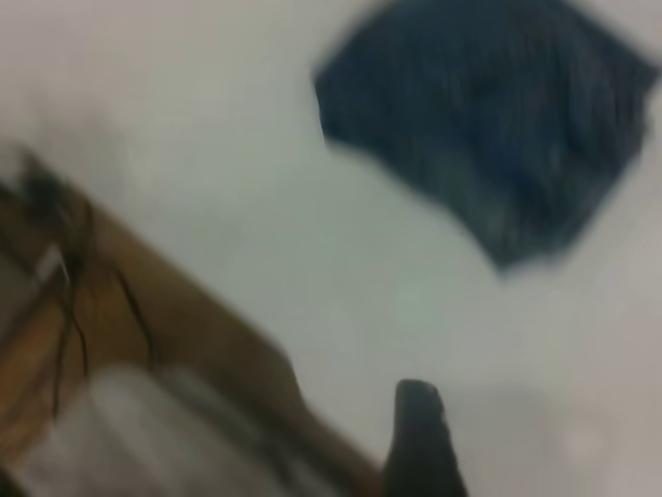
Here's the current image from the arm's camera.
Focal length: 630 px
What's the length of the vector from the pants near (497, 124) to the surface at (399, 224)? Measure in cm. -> 11.1 cm
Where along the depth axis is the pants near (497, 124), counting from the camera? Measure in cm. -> 50.8 cm
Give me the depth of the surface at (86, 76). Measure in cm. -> 60.5 cm
